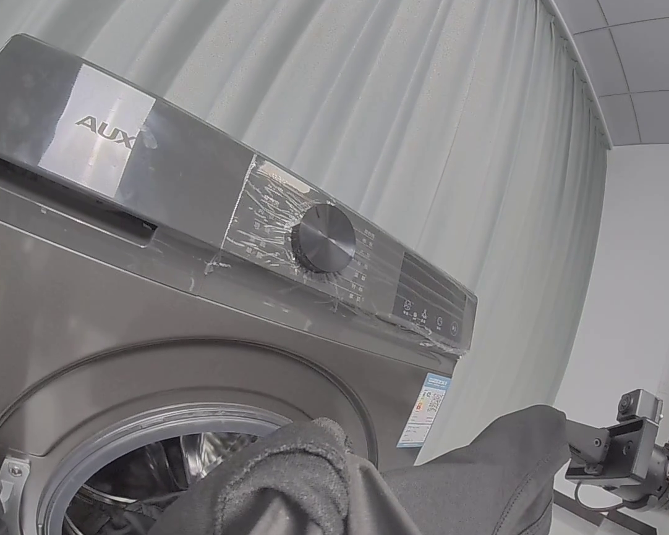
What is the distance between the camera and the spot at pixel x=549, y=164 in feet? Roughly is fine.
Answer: 5
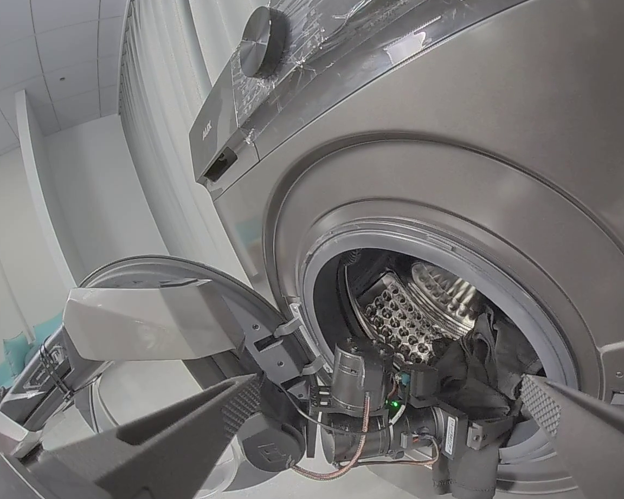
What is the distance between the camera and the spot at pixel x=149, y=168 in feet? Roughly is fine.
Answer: 9
